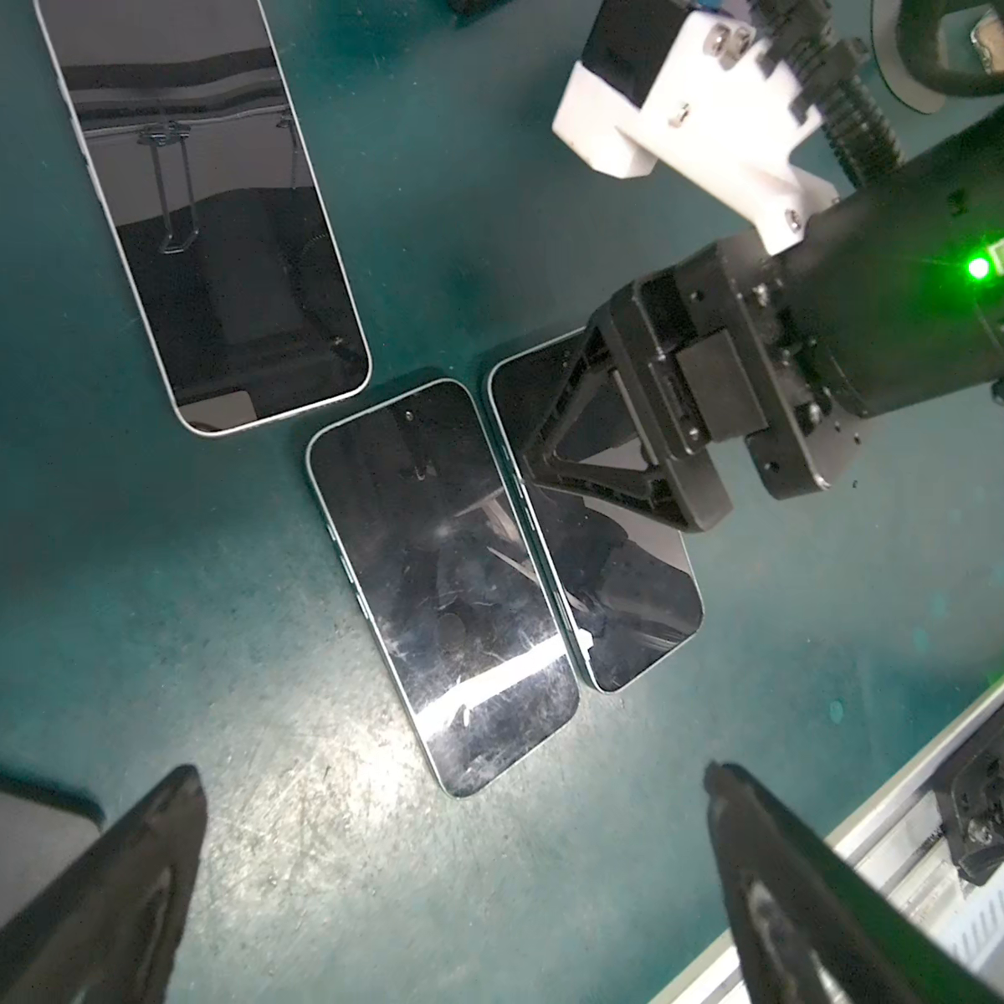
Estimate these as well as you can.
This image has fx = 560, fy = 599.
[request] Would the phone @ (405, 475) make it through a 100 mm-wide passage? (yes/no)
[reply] Yes
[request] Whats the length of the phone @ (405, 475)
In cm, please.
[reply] Best guess, 14.6 cm.
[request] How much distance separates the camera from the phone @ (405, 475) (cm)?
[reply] The depth is 21.7 cm.
